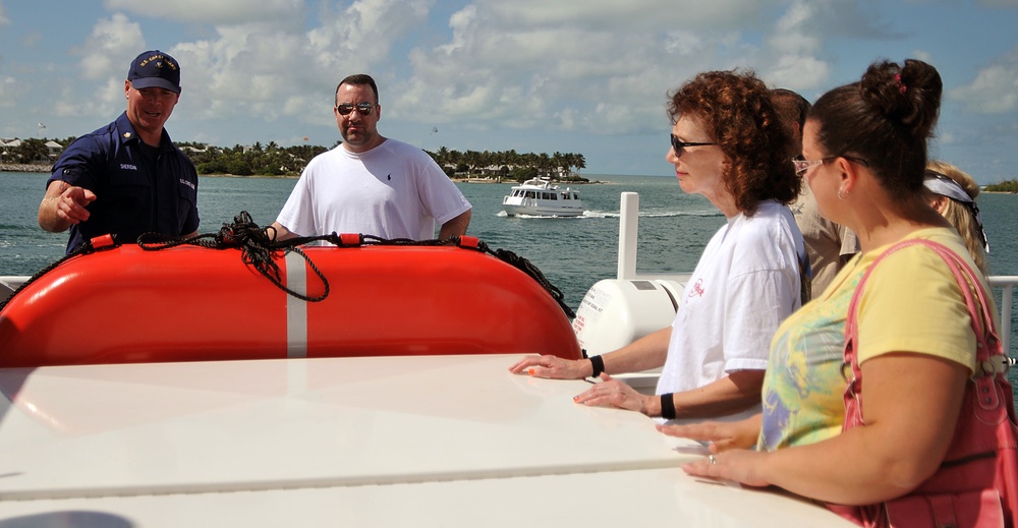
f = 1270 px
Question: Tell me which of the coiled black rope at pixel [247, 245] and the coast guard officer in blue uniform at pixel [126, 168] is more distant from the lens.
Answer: The coast guard officer in blue uniform

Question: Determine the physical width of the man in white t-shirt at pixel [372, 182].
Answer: 1.8 feet

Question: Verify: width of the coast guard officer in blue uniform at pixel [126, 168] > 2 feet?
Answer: Nope

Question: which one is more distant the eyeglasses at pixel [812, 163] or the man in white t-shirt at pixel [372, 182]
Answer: The man in white t-shirt

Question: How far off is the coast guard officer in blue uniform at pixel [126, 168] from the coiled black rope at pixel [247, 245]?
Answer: 2.8 feet

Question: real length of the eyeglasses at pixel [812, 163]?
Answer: 0.5 feet

